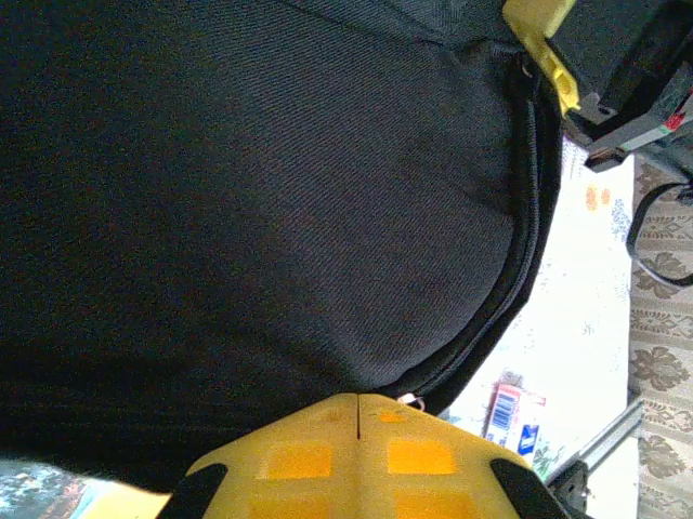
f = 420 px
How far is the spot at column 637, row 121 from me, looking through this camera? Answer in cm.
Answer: about 18 centimeters
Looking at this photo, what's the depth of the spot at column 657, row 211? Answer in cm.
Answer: about 60 centimeters
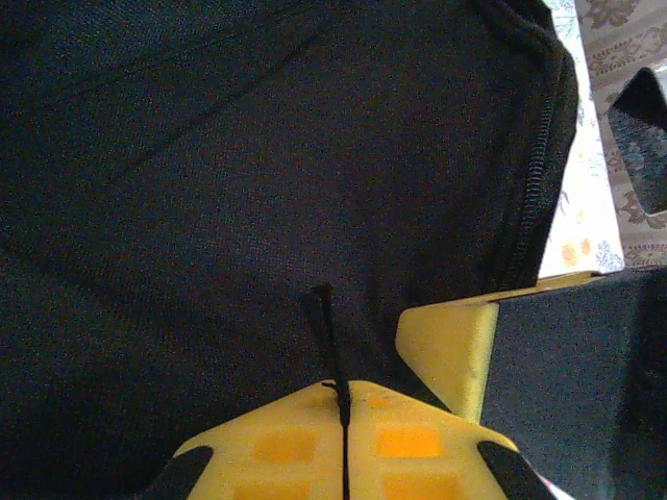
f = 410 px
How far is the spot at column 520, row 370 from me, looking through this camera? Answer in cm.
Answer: about 11 centimeters
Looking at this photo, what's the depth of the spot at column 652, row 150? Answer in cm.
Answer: about 13 centimeters
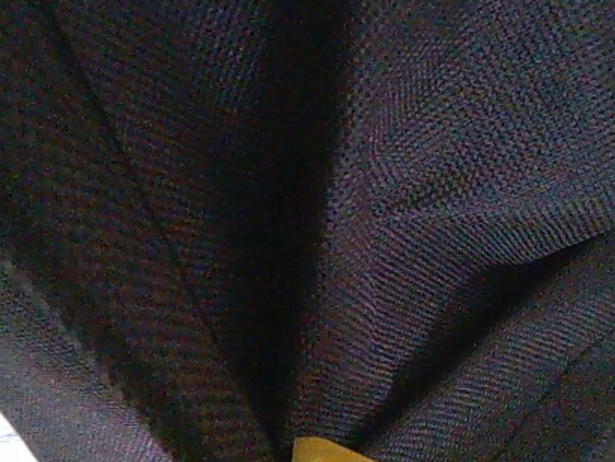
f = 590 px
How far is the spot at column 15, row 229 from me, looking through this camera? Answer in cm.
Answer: about 6 centimeters
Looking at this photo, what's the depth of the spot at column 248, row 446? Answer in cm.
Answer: about 7 centimeters
